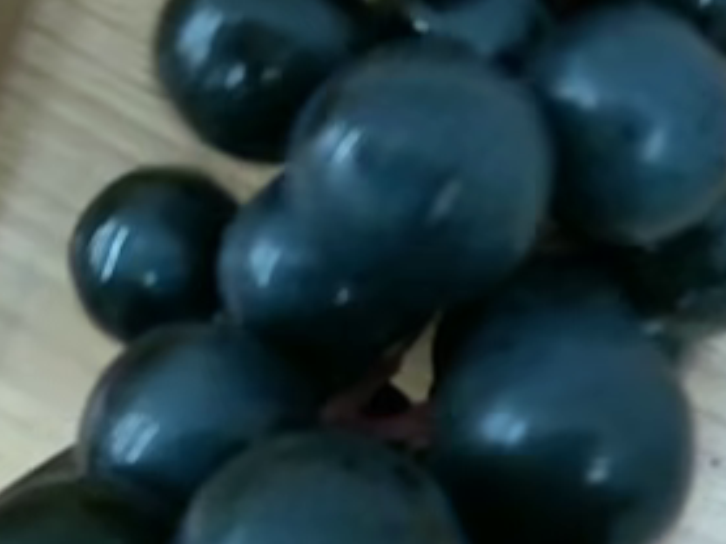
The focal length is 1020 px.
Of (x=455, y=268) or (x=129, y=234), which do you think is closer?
(x=455, y=268)

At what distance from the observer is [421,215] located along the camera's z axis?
3.15 inches

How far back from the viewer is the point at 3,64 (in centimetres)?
14.3

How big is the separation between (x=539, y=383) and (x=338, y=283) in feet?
0.063

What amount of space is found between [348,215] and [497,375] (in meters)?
0.020

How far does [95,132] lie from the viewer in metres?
0.144

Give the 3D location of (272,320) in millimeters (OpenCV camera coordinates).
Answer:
(-8, 4, 91)

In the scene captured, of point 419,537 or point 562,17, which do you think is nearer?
point 419,537

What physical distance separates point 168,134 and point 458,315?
63 millimetres

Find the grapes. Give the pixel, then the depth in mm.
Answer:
[421, 179], 80 mm

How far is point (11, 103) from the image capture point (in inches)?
5.72

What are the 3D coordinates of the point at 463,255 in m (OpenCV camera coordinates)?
(0.008, -0.001, 0.083)

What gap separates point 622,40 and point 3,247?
0.098 m

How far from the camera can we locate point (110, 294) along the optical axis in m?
0.107

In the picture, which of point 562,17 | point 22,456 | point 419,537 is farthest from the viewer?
point 22,456

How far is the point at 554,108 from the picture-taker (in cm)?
9.0

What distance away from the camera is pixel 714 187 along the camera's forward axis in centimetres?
9.1

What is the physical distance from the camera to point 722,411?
138 millimetres
